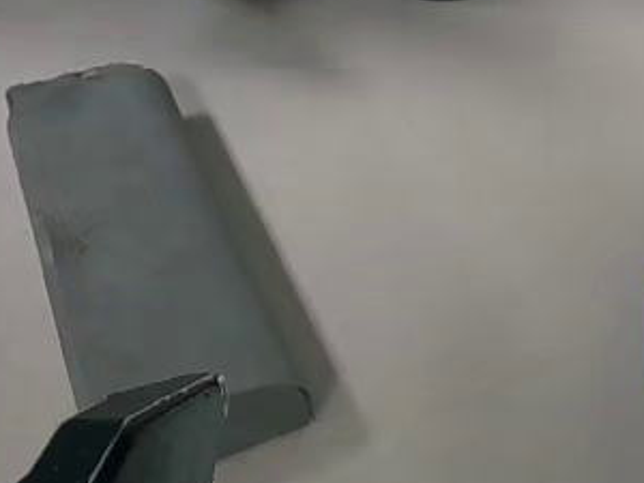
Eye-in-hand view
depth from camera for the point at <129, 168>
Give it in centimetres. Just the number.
31.3
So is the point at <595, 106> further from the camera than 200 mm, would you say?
Yes.
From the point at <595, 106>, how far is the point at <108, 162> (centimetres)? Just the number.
18.6
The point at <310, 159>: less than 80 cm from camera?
Yes.
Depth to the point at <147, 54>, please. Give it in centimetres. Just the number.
38.9
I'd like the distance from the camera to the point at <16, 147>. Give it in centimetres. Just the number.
32.5
